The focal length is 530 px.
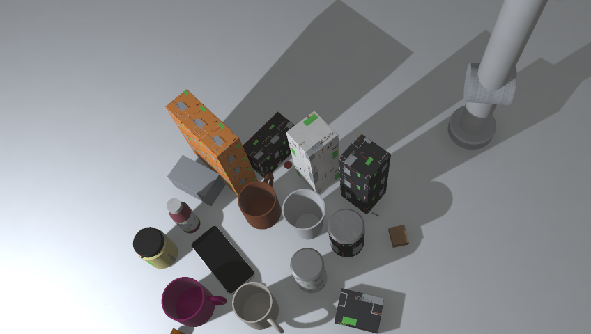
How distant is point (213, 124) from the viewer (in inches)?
41.68

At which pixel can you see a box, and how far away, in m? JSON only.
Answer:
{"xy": [359, 310], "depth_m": 1.069}

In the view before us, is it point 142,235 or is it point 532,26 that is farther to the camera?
point 142,235

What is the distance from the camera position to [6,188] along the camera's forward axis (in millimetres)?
1302

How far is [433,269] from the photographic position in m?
1.11

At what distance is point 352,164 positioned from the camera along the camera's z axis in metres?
1.01

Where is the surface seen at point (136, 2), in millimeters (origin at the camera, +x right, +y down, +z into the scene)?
(-447, -465, 1506)

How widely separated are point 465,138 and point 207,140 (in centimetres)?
57.1

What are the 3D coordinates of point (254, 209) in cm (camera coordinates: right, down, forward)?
(-9.2, 9.7, 120.7)

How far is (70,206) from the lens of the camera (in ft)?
4.15

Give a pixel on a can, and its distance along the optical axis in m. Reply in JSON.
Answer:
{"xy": [346, 232], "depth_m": 1.053}

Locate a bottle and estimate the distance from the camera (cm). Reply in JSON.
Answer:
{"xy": [183, 216], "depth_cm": 111.9}

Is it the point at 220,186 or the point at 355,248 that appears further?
the point at 220,186

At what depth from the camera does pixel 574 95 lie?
49.03 inches

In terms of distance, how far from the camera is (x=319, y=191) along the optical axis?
1.20 metres

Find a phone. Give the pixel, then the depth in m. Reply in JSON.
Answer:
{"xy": [223, 259], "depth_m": 1.162}

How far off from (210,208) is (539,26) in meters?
0.93

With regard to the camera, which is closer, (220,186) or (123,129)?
(220,186)

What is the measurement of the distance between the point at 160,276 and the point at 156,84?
1.659 feet

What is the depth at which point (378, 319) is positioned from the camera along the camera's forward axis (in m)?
1.06

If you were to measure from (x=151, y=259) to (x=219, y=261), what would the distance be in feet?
0.48
